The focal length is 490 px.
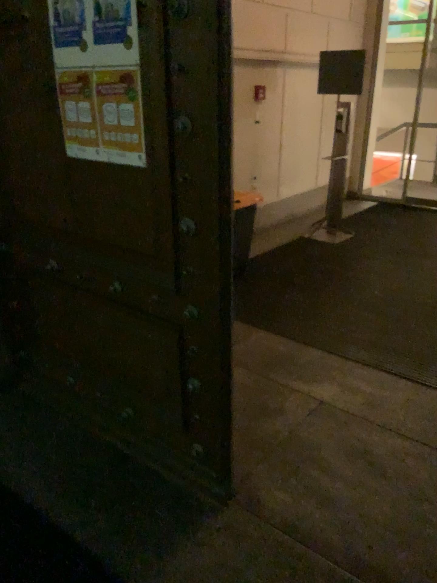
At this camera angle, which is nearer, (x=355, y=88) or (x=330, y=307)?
(x=330, y=307)

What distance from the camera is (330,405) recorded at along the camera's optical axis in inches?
96.2

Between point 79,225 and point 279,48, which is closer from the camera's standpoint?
point 79,225

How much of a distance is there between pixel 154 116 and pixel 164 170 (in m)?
0.17

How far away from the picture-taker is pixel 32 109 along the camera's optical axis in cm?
190

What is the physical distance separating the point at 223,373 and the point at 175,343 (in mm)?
247

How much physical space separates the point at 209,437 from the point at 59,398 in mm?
939

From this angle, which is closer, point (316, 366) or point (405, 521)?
point (405, 521)

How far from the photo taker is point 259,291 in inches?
151

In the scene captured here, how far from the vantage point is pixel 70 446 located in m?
2.14

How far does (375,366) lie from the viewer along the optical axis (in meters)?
2.79

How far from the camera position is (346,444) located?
7.13ft

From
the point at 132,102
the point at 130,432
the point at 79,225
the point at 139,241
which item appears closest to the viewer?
the point at 132,102

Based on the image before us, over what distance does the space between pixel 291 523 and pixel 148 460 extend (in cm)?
62

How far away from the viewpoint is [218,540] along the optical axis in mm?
1682

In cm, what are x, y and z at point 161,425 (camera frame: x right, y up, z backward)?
(-23, -58, -200)

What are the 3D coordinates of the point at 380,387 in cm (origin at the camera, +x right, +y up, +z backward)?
(86, -54, -259)

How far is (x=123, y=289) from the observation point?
189 centimetres

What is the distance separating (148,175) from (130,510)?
122 cm

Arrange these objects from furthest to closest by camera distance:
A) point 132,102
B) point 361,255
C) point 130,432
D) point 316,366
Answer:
point 361,255 → point 316,366 → point 130,432 → point 132,102

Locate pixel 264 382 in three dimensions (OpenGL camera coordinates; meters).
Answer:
(0.25, -0.52, -2.63)

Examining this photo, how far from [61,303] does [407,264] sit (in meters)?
3.27

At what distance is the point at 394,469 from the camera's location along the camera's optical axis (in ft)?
6.68
